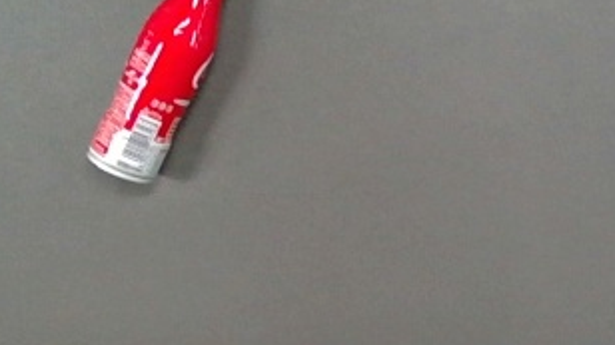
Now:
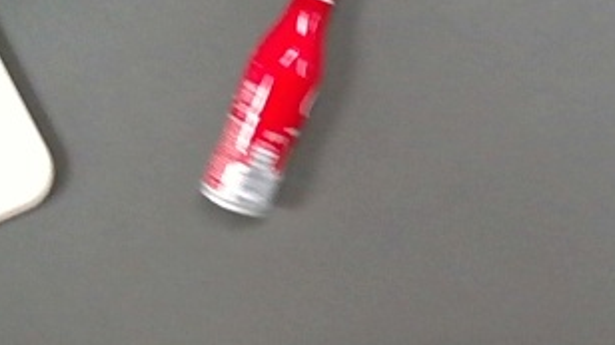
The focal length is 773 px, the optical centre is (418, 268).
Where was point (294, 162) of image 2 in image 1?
[183, 133]
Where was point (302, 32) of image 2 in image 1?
[195, 4]
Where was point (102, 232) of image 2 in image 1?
out of view
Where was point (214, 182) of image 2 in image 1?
[99, 146]
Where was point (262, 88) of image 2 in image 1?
[152, 56]
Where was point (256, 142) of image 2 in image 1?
[142, 110]
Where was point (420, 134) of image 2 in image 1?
[312, 117]
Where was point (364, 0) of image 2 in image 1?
out of view
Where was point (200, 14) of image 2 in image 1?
out of view
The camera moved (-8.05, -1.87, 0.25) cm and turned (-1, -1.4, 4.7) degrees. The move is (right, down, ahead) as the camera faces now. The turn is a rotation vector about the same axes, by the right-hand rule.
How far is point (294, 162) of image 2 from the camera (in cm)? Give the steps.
Same point in image 1: (183, 133)
Lens distortion: small
Without the rotation = (183, 133) rotated by (1, 1.4, -4.7) degrees = (192, 139)
Parallax in x = 192 - 294 = -102 px
Pixels from centre = 192 - 418 = -226 px
Depth = (focal length * move right - pixels from centre * move ahead) / parallax = (773 * (-8.05) - (-226) * 0.25) / (-102) = (-6222.65 - (-56.5)) / (-102) = -6166.15 / (-102) = 60.5 cm
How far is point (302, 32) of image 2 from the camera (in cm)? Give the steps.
Same point in image 1: (195, 4)
Lens distortion: small
Without the rotation = (195, 4) rotated by (1, 1.4, -4.7) degrees = (193, 9)
Parallax in x = 193 - 302 = -109 px
Pixels from centre = 193 - 418 = -225 px
Depth = (focal length * move right - pixels from centre * move ahead) / parallax = (773 * (-8.05) - (-225) * 0.25) / (-109) = (-6222.65 - (-56.25)) / (-109) = -6166.4 / (-109) = 56.6 cm
